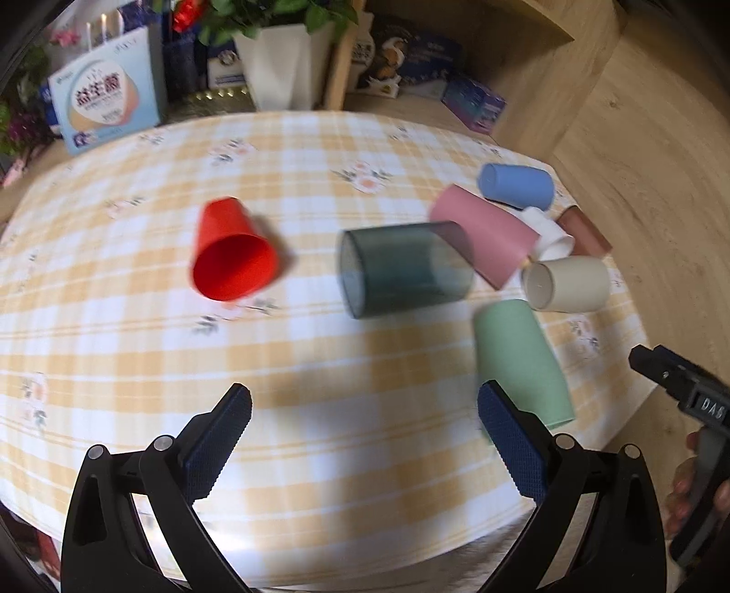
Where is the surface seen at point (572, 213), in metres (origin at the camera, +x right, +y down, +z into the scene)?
(0.318, -0.136, 0.323)

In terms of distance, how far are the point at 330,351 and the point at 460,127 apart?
63.7 cm

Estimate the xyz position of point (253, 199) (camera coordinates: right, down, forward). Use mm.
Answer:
(-117, -110, 269)

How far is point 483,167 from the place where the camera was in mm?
348

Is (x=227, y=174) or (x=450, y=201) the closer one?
(x=450, y=201)

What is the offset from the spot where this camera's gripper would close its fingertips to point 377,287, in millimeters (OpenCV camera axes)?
(9, -45, 51)

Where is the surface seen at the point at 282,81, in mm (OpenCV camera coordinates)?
(-134, -366, 343)

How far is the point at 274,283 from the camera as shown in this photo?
22.6 centimetres

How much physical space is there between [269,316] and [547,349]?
0.719 feet

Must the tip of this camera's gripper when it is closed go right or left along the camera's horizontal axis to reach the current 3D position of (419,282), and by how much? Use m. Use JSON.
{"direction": "right", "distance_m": 0.039}

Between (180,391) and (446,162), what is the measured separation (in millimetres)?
452

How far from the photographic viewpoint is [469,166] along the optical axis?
15.90 inches

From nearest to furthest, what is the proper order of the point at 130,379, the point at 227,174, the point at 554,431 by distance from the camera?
the point at 130,379 → the point at 554,431 → the point at 227,174

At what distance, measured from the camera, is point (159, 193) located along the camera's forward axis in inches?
9.85

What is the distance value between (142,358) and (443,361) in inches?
9.75

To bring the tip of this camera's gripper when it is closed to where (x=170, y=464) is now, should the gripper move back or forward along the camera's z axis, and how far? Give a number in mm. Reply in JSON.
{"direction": "back", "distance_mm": 76}

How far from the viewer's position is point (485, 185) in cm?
35.4

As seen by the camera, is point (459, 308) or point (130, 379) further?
point (459, 308)

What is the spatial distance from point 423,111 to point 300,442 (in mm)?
716

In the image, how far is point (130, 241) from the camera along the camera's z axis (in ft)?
0.697

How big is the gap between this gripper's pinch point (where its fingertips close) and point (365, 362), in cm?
8.0

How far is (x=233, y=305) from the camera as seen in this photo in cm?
20.8

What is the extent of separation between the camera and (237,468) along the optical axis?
0.151 m

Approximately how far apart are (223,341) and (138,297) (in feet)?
0.329

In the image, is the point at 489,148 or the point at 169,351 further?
the point at 489,148

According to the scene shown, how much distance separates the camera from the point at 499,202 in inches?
14.35

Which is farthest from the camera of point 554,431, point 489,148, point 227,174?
point 489,148
